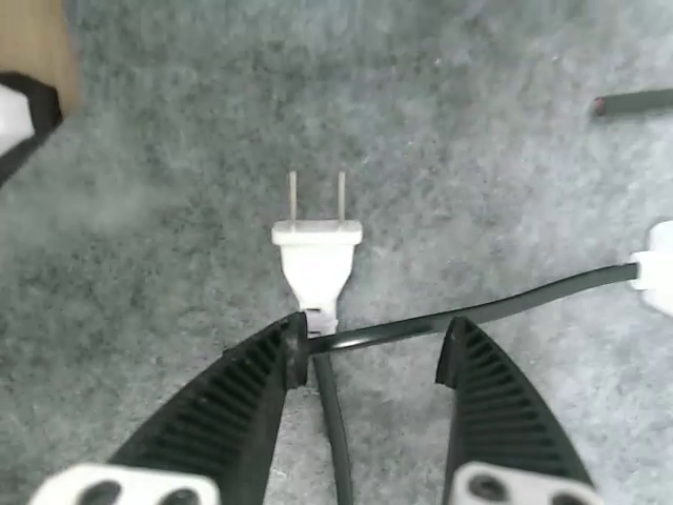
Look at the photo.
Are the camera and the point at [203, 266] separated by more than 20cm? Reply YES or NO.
NO

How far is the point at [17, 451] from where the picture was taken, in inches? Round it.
That's 6in.

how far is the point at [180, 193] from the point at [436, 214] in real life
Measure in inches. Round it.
The distance is about 3in.

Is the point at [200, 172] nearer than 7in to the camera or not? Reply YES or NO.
YES

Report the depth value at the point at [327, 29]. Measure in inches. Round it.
About 5in from the camera.

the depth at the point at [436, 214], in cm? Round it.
The point at [436, 214] sits about 15cm away.

